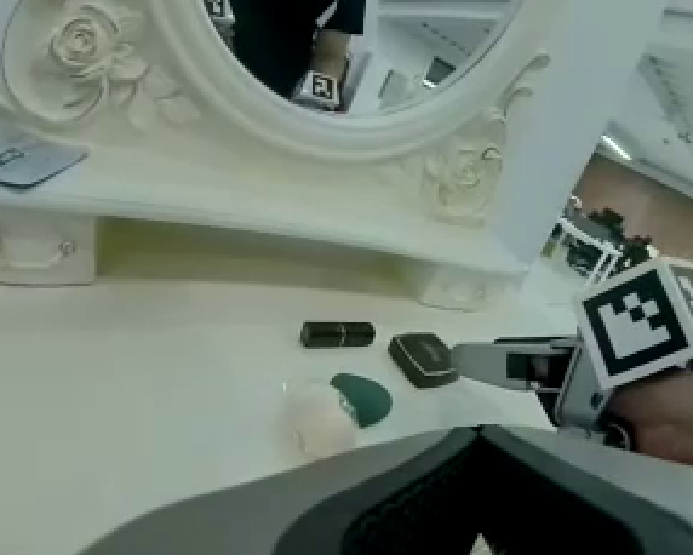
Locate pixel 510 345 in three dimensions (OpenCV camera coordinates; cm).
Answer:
(12.1, 5.4, 25.6)

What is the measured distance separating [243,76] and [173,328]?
10.20 inches

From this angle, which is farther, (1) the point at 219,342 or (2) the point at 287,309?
(2) the point at 287,309

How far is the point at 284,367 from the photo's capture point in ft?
1.108

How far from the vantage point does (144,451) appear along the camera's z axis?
0.229 meters

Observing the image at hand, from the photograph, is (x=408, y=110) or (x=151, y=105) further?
(x=408, y=110)

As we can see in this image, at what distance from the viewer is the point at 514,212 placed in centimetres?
65.6

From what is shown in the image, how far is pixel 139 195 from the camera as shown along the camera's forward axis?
320 mm

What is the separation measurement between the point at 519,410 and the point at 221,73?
1.583 feet

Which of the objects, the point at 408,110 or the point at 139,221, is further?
the point at 408,110

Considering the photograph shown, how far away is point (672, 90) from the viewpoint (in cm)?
233.7

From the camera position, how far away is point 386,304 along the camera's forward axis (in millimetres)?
491

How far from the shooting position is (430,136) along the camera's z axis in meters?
0.482

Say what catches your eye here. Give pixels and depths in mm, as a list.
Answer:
- compact [422, 362]: 369 mm

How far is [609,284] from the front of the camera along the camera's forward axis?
185 millimetres

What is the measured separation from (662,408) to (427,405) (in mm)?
215

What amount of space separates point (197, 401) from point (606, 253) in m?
5.057

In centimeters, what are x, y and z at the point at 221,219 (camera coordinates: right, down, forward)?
(-11.6, -5.2, 34.5)
